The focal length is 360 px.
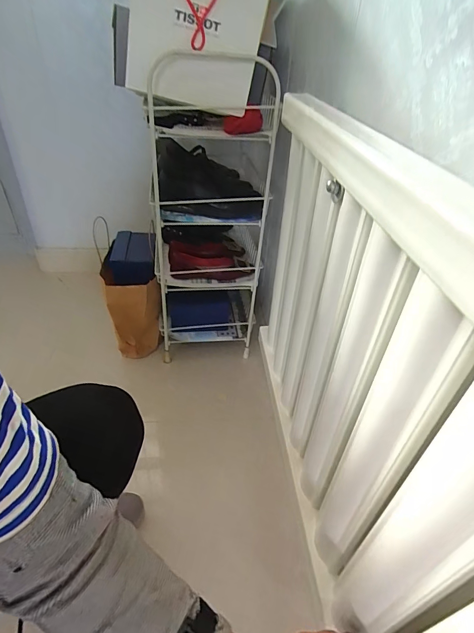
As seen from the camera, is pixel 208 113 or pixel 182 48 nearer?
pixel 182 48

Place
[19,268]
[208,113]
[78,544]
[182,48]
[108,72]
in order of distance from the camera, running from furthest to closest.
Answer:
[19,268], [108,72], [208,113], [182,48], [78,544]

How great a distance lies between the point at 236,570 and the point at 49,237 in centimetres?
135.3

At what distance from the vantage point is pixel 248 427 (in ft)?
3.447

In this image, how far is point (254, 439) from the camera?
1022 millimetres

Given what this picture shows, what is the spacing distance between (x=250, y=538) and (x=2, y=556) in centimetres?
66.0

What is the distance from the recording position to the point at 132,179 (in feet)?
4.430

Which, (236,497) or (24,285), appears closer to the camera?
(236,497)

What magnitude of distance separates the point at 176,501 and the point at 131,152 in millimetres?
1127

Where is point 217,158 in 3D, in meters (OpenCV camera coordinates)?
(-0.062, -0.505, 1.145)

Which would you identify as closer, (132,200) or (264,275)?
(264,275)

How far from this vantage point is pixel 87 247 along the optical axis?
145.8cm

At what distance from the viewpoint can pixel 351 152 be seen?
0.329m

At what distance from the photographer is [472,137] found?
0.919 ft

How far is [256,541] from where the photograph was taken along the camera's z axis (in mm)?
799

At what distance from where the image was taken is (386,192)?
0.275 m

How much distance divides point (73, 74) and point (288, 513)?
141.8cm

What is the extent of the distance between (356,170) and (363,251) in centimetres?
8.3

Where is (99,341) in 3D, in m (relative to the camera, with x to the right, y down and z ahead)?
(-0.590, 0.106, 1.537)

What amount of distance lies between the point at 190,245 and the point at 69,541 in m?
0.915

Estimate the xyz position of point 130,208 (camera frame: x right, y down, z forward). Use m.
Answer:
(-0.426, -0.432, 1.432)

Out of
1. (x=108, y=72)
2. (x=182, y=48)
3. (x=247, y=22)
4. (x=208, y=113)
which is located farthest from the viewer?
(x=108, y=72)

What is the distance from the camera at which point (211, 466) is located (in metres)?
0.961
